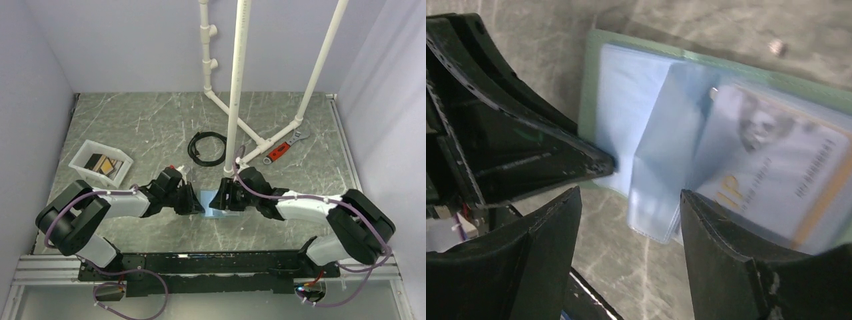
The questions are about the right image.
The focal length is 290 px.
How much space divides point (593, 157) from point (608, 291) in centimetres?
13.3

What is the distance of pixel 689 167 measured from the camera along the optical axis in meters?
0.155

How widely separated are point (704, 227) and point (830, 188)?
0.065m

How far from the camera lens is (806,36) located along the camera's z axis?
0.372ft

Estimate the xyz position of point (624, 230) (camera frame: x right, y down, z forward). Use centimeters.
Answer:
(-1.0, 5.2, 21.3)

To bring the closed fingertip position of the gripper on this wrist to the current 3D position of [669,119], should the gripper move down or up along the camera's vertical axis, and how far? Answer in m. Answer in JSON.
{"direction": "up", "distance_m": 0.040}

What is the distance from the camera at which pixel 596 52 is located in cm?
19.0

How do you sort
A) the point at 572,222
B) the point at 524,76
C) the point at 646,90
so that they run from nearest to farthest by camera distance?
the point at 572,222 < the point at 646,90 < the point at 524,76

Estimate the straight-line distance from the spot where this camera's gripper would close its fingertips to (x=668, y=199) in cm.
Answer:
2.7

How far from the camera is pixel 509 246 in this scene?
76 millimetres

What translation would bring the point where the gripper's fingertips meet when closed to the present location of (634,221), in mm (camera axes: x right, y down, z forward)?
(2, 21, 34)

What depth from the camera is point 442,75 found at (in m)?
0.136

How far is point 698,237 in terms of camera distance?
3.93 inches

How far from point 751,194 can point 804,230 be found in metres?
0.027

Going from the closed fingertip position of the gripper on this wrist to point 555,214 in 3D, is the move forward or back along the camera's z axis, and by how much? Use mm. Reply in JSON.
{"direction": "back", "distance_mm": 43}

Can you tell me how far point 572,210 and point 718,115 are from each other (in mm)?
84

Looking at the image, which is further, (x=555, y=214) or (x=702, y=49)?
(x=702, y=49)

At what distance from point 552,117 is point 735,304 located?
0.492 feet

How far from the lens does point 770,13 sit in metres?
0.120

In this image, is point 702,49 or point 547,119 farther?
point 547,119

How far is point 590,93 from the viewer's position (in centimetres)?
19.4

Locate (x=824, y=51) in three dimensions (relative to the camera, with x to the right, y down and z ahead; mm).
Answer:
(72, -42, 111)

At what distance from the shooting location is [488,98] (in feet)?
0.467

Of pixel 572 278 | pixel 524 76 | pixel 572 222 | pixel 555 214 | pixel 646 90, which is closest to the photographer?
pixel 555 214

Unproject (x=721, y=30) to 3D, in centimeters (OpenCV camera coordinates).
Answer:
(3.9, -6.1, 13.5)

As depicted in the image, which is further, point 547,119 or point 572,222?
point 547,119

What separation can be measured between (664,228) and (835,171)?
92mm
